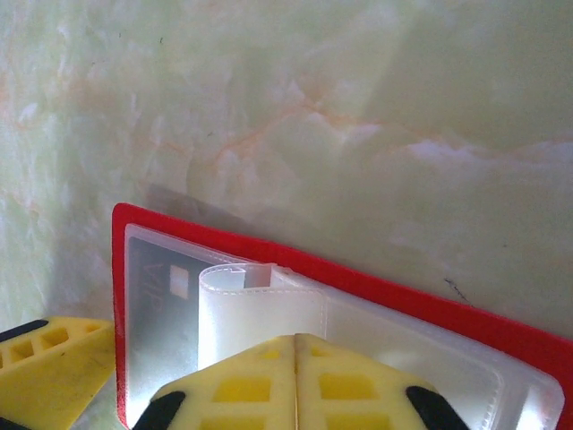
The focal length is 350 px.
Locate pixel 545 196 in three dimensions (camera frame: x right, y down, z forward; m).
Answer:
(0.052, -0.004, 0.070)

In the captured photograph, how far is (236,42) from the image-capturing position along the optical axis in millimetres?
110

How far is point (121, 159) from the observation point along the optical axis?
6.13 inches

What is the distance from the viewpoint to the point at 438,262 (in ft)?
0.27

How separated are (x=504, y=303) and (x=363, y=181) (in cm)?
4.3

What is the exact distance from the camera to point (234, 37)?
11.0cm

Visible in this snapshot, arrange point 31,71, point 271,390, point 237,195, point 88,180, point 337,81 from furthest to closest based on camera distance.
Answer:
point 31,71 → point 88,180 → point 237,195 → point 337,81 → point 271,390

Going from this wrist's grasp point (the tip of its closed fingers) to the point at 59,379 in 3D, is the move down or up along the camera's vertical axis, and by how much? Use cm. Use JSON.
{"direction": "down", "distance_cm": 3.5}

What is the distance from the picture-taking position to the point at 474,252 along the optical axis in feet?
0.26

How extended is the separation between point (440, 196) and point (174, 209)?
0.10 metres

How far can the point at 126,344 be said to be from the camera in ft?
0.48

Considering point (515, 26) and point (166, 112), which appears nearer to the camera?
point (515, 26)

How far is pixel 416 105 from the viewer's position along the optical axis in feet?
0.27

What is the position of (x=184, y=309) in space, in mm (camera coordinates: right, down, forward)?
(-37, 33, 123)

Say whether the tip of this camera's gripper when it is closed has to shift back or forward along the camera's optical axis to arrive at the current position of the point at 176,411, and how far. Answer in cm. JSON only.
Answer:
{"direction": "back", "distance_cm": 3.4}

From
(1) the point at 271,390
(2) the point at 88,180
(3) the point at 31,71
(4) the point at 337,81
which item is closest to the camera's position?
(1) the point at 271,390

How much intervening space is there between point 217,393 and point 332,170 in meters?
0.06

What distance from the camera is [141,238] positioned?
0.13 m

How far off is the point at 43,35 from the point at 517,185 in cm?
22.9

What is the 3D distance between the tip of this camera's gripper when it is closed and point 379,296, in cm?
2.7

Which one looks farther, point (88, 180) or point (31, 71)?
point (31, 71)

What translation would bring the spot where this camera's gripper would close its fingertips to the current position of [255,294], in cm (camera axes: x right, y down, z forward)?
(-1.2, -1.3, 0.9)

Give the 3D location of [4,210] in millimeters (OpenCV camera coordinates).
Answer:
(-207, -4, 251)

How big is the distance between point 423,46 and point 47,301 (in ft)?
0.85

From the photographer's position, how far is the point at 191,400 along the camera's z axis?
0.201 ft

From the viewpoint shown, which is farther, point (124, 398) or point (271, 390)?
point (124, 398)

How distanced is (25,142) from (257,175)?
0.19 metres
